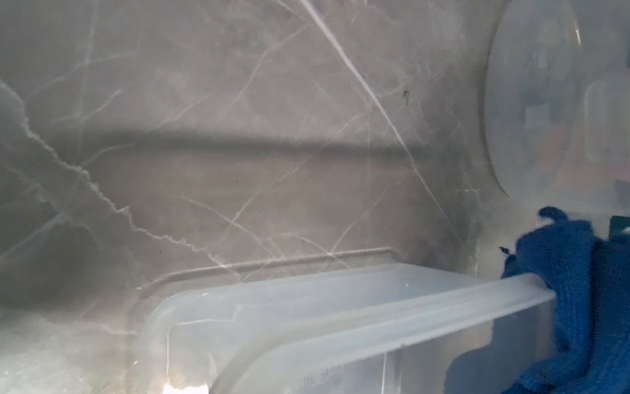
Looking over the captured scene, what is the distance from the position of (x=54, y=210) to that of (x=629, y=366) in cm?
19.8

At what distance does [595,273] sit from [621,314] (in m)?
0.015

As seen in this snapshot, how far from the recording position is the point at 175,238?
131 mm

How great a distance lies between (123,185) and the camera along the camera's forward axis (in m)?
0.116

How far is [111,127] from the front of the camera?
0.113 meters

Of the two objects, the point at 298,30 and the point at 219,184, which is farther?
the point at 298,30

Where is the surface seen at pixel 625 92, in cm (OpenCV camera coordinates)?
(13.9, -4.4, 22.1)

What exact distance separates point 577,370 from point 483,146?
5.94 inches

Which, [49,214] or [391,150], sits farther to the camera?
[391,150]

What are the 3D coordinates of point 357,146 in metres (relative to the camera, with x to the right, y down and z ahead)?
(0.018, -0.022, 0.196)

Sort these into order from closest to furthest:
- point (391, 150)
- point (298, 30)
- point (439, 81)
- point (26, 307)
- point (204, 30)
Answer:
1. point (26, 307)
2. point (204, 30)
3. point (298, 30)
4. point (391, 150)
5. point (439, 81)

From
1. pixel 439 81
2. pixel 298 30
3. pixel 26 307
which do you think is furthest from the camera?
pixel 439 81

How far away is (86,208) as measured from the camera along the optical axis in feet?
0.355

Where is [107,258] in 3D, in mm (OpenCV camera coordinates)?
(-70, 20, 114)

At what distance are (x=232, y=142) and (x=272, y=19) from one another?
0.051 meters

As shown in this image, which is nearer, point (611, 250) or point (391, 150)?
point (611, 250)

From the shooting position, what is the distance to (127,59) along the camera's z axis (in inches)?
4.56

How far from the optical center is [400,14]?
8.33 inches

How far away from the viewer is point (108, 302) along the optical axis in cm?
11.5

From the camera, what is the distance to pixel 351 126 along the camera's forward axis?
0.629 ft

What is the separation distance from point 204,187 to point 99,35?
0.196ft

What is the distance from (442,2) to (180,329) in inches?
8.43

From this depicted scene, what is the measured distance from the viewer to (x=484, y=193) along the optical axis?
0.942 ft
